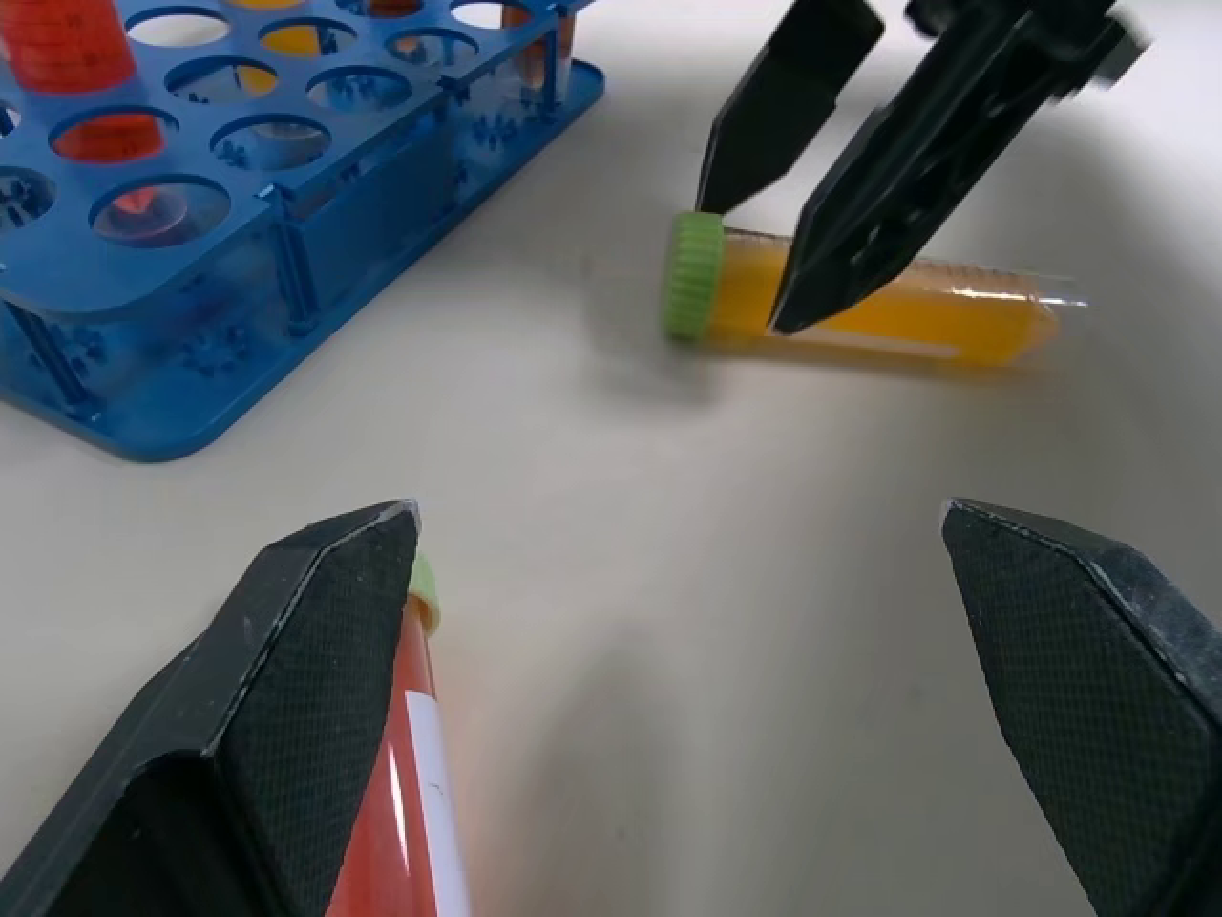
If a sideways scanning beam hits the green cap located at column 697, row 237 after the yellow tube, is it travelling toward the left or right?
Left.

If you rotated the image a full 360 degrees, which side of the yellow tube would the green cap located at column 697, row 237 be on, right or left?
Left.

